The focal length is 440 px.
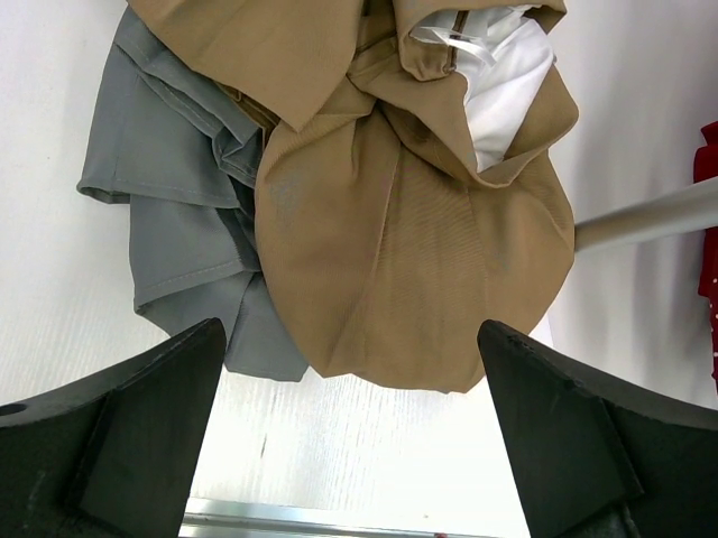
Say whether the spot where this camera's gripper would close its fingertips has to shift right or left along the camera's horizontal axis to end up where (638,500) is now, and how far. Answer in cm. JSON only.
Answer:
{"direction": "right", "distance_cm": 4.5}

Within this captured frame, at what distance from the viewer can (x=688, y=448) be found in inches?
2.26

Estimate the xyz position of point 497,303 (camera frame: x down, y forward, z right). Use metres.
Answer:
(0.019, 0.273, 0.085)

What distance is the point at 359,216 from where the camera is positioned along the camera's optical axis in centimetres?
26.6

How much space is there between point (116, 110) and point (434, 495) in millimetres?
356

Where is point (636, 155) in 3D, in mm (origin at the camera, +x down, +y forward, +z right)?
(-115, 423, 270)

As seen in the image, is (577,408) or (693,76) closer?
(577,408)

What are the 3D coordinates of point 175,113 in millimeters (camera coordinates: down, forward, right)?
(-95, 257, -110)

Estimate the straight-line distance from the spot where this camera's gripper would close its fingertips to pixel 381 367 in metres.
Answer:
0.137

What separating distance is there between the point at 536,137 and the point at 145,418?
10.63 inches

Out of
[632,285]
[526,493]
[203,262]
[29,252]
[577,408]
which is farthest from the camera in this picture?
[632,285]

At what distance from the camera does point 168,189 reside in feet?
0.835

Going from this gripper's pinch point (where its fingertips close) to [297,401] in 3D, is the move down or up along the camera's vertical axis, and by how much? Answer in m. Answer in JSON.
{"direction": "down", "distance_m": 0.081}

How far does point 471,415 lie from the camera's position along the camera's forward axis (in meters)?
0.363

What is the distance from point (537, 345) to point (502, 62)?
235 millimetres

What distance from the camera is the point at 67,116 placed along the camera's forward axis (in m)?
0.333

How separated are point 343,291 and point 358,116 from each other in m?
0.113

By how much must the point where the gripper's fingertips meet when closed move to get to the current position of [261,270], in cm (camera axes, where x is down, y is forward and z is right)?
(-2.1, 10.5, -5.5)

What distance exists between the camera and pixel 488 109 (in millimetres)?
269

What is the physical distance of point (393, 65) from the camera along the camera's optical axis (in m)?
0.259

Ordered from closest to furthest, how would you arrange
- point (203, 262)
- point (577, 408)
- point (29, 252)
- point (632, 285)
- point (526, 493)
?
point (577, 408)
point (526, 493)
point (203, 262)
point (29, 252)
point (632, 285)

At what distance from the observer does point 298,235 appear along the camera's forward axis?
254 millimetres

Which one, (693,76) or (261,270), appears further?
(693,76)

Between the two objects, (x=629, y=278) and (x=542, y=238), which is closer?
(x=542, y=238)

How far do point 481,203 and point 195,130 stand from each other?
0.183 m

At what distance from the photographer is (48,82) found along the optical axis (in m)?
0.334

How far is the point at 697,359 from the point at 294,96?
429mm
